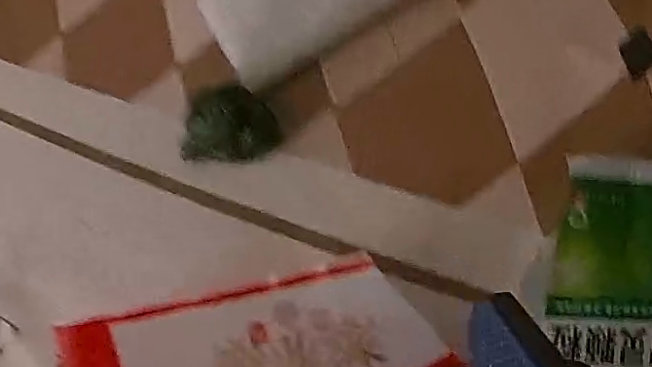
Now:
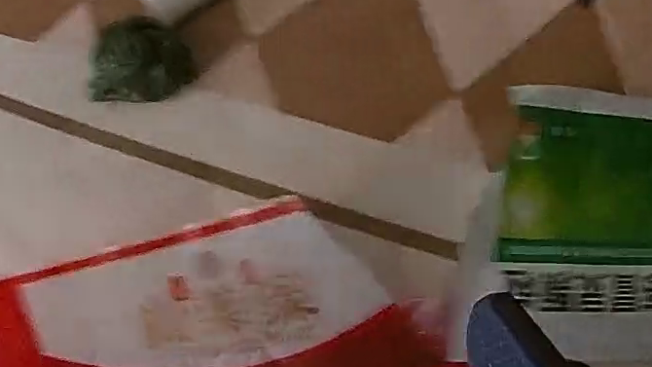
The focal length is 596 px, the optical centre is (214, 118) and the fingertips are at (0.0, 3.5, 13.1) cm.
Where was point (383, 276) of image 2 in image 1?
[443, 329]
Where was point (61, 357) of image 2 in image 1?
out of view
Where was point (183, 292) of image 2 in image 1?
[261, 337]
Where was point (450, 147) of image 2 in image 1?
[508, 212]
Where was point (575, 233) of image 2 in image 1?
[619, 292]
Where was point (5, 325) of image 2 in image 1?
[91, 361]
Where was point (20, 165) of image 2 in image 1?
[113, 214]
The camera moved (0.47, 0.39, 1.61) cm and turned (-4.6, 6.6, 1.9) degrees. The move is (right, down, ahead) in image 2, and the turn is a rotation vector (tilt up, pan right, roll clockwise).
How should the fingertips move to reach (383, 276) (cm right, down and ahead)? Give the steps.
Match in image 1: (443, 329)
Lens distortion: too large to triangulate
Depth ≈ 14.3 cm
Right of the camera ≈ 4.3 cm
Down from the camera ≈ 4.0 cm
Offset = (right, down, depth) - fingertips = (4.3, 4.0, 14.3) - (0.0, 3.5, 13.1) = (4.3, 0.5, 1.2) cm
If I closed now, would that point be between the fingertips? maybe
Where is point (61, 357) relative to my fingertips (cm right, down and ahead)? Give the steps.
Match in image 1: out of view, so can't triangulate
Depth ≈ 16.0 cm
Right of the camera ≈ -4.5 cm
Down from the camera ≈ 7.0 cm
Offset = (right, down, depth) - fingertips = (-4.5, 7.0, 16.0) - (0.0, 3.5, 13.1) = (-4.5, 3.5, 2.9) cm
If I closed now, would that point be between the fingertips? no
